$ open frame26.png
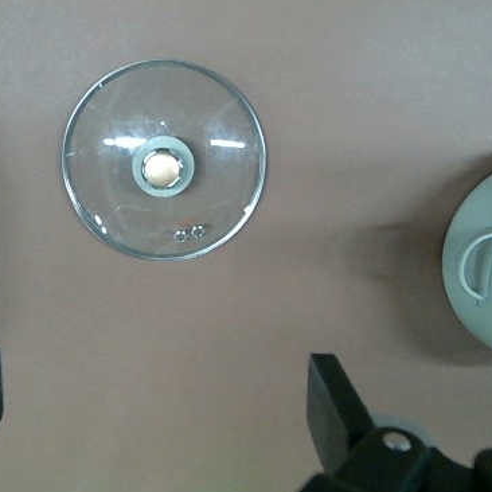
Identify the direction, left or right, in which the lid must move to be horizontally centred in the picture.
right
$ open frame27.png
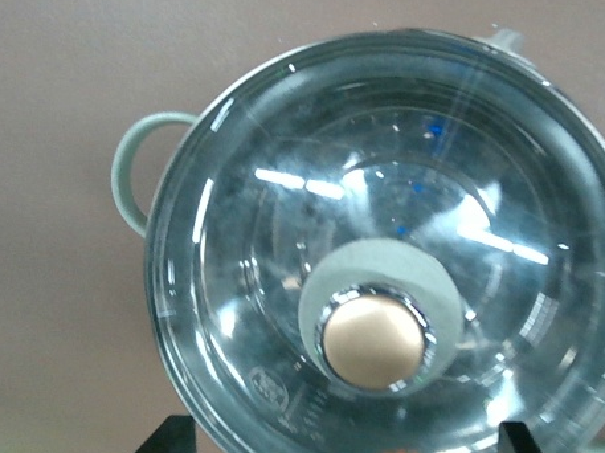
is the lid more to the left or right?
right
